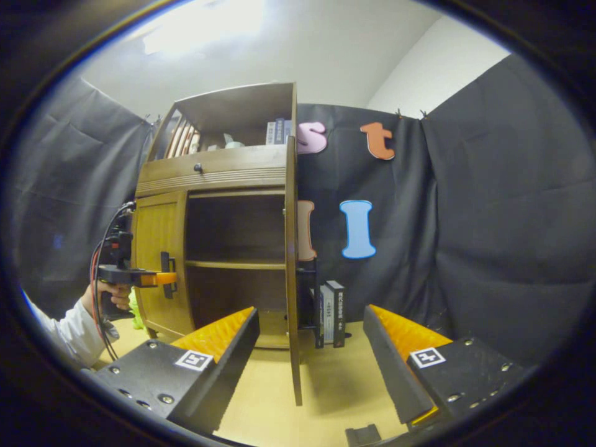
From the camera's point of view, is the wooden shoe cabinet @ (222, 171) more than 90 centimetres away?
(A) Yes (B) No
B
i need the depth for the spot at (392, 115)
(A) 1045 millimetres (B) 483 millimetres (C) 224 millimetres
A
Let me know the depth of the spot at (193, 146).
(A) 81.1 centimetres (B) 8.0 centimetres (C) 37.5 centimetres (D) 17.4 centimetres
A
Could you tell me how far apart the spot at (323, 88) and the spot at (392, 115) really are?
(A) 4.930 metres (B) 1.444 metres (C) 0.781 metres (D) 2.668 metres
B
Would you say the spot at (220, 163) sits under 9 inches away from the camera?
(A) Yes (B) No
B
